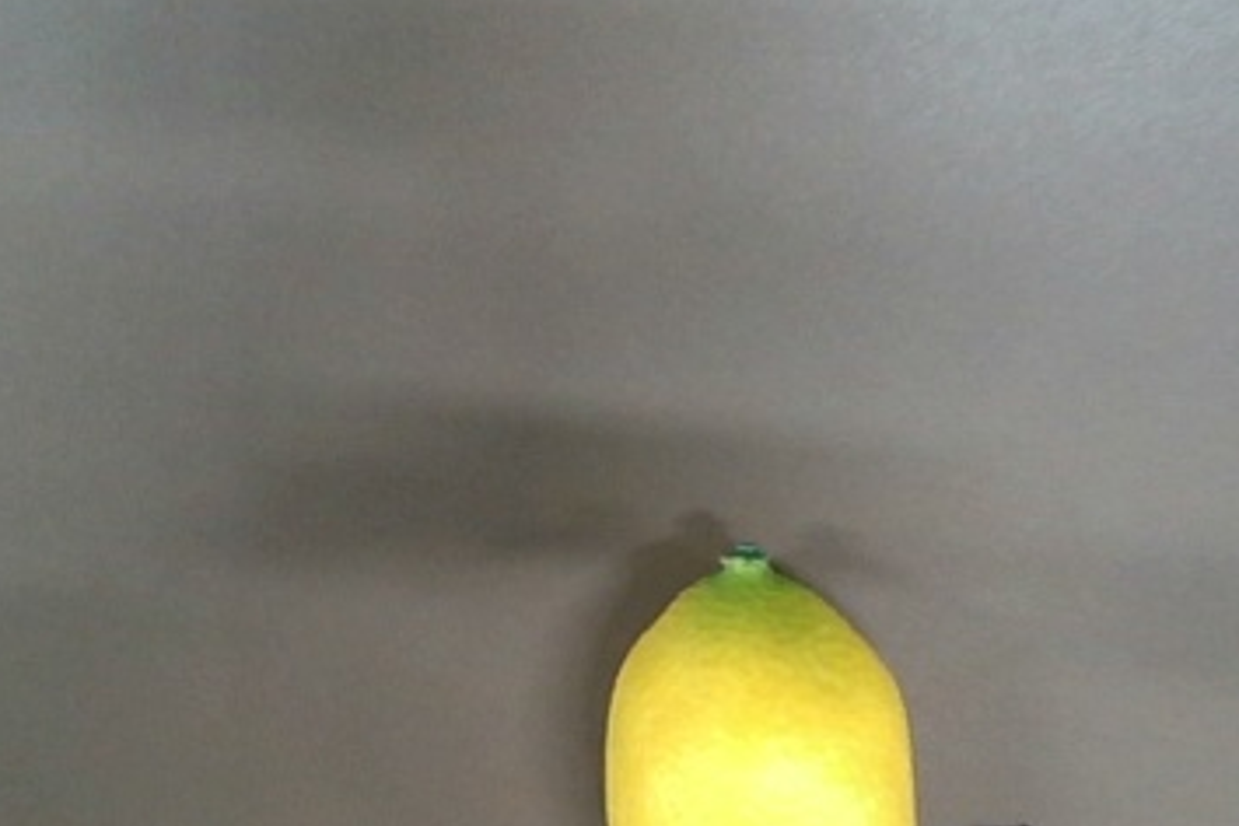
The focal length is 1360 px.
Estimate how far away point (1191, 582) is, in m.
0.278
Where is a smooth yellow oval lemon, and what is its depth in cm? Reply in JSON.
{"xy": [761, 736], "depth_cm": 23.3}
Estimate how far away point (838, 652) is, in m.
0.250
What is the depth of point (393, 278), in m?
0.273
